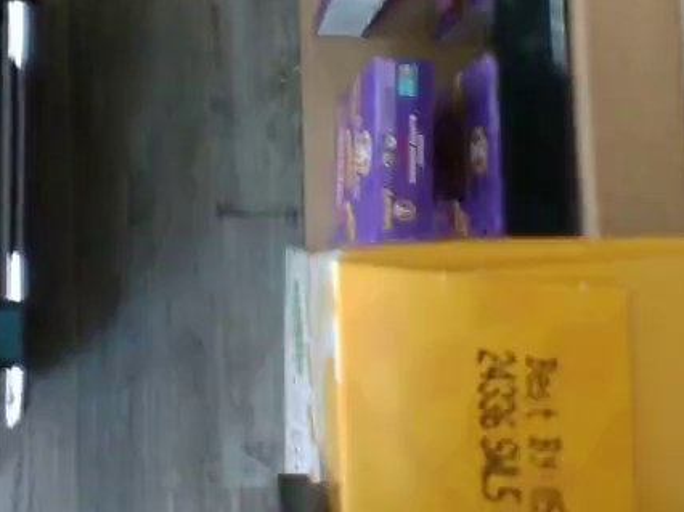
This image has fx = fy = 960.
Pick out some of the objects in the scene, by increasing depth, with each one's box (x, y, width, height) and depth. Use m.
purple box: [336, 58, 98, 186], 0.728 m
purple box: [434, 55, 72, 183], 0.792 m

